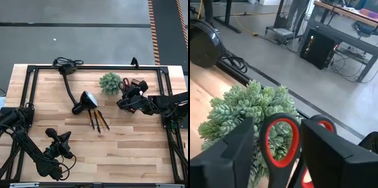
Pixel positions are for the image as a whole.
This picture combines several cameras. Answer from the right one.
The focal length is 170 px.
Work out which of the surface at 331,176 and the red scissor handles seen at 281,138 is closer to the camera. the surface at 331,176
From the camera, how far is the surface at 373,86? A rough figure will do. about 2.99 m
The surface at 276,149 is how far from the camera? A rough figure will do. about 0.19 m
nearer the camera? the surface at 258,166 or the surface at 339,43 the surface at 258,166
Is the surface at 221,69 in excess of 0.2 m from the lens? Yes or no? yes
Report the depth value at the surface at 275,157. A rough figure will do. about 0.19 m
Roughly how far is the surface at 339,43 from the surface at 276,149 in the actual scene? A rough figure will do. about 2.84 m
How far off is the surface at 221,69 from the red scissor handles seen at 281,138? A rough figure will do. about 0.35 m
